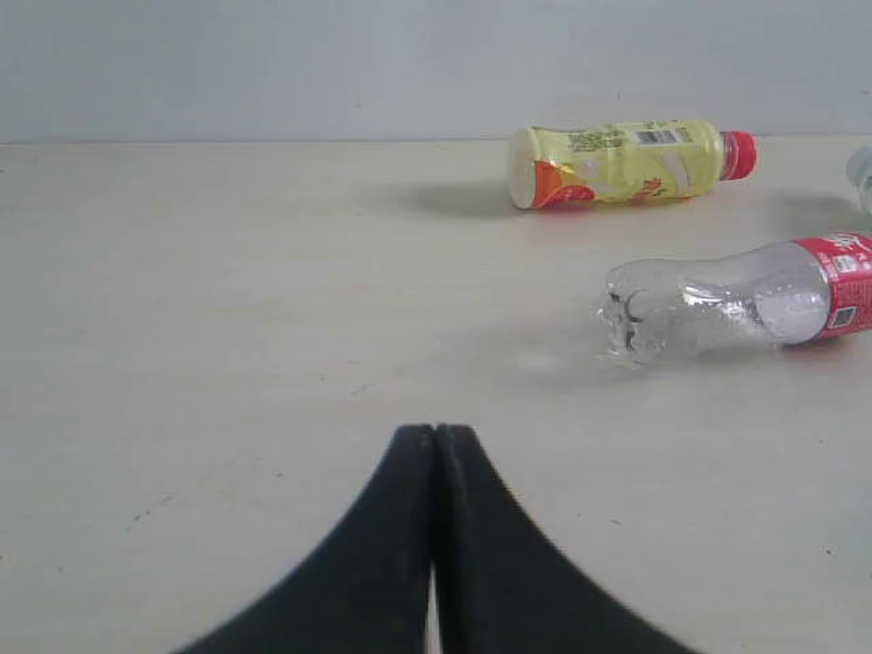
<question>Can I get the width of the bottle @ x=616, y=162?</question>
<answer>Just about 6.1 centimeters.</answer>
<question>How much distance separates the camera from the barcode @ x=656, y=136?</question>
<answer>I'd say 52.4 centimeters.</answer>
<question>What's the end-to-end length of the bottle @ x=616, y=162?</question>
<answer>Maybe 20.0 centimeters.</answer>
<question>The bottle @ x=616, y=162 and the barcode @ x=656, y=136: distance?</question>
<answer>I'd say 3.8 centimeters.</answer>
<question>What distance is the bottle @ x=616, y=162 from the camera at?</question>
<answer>It's 51.9 centimeters away.</answer>
